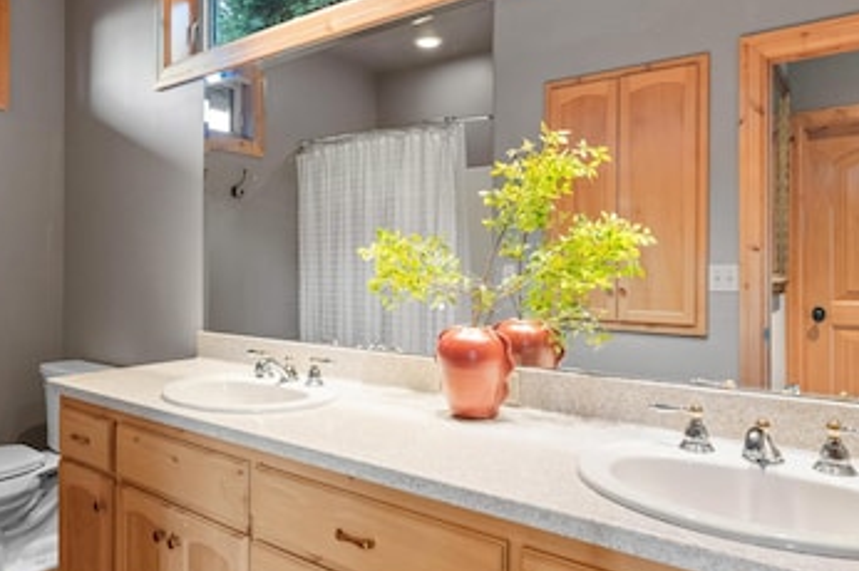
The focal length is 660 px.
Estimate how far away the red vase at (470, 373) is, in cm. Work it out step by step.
Endpoints: (474, 326), (474, 420)
Physical span ≈ 20.3 cm
Apparent span = 420 - 326 = 94 px
Depth = focal length × physical span / apparent span = 660 × 20.3 / 94 = 142.5 cm
